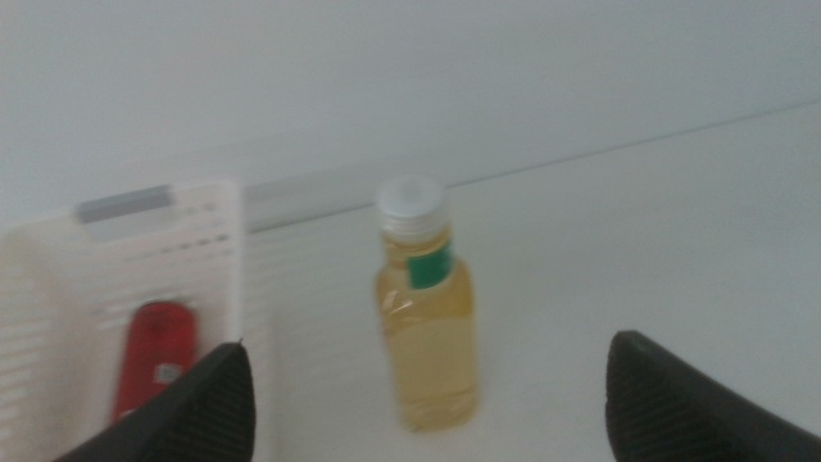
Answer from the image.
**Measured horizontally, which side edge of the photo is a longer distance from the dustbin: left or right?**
Right.

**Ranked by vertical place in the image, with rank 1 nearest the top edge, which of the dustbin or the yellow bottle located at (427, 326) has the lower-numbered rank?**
The dustbin.

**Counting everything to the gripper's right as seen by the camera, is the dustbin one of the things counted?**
No.

